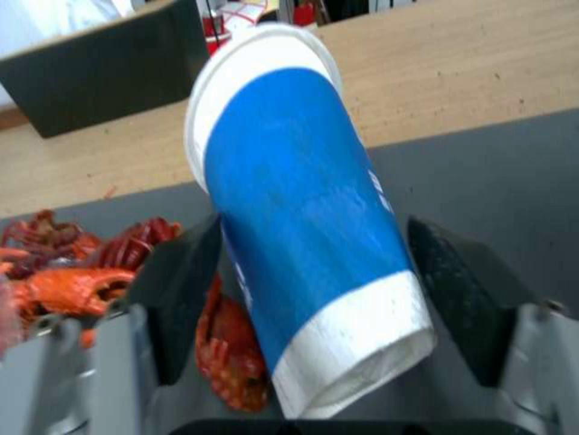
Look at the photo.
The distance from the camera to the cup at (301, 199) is 104 millimeters.
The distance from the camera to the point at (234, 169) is 121 millimeters.
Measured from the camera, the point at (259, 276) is 108 millimeters away.
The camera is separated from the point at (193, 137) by 147 millimeters.
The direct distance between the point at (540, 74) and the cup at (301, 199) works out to 240 millimeters.
